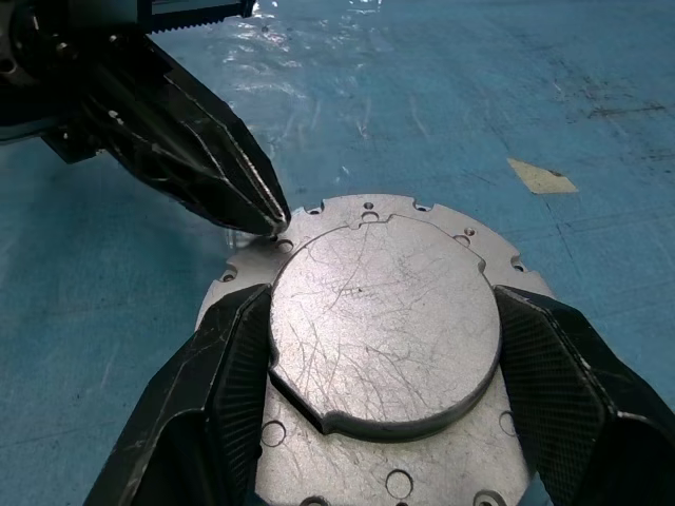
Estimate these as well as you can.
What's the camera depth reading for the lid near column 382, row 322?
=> 9.3 centimetres
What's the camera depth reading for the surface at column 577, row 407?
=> 6.7 centimetres
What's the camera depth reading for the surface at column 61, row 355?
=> 13.7 centimetres
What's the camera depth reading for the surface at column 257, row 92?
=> 24.2 centimetres
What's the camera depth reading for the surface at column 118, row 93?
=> 11.2 centimetres
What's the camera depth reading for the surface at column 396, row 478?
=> 7.6 centimetres
